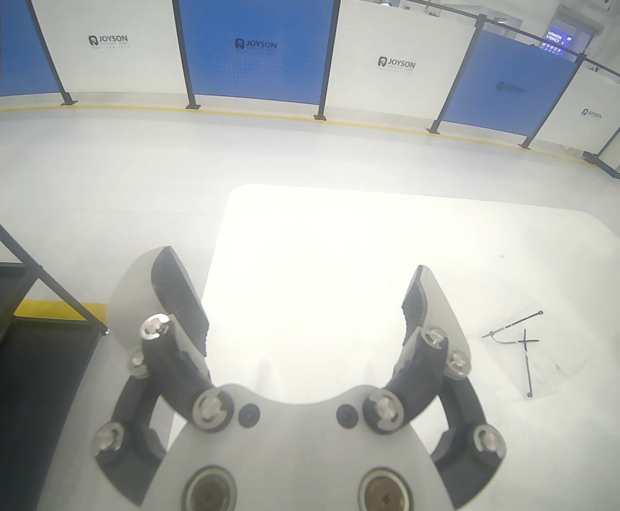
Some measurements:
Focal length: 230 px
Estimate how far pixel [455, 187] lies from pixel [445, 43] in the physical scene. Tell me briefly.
Straight line: 157 centimeters.
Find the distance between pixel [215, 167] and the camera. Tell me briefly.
Looks like 182 centimeters.
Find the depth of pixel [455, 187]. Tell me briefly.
It's 201 centimeters away.
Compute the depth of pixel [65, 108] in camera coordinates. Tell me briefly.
234 centimeters.
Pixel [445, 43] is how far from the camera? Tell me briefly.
It's about 218 centimeters away.
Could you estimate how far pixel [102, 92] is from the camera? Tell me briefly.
Pixel [102, 92] sits about 238 centimeters away.
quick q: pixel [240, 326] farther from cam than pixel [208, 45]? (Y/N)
N
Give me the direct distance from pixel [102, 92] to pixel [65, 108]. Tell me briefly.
I get 47 centimeters.
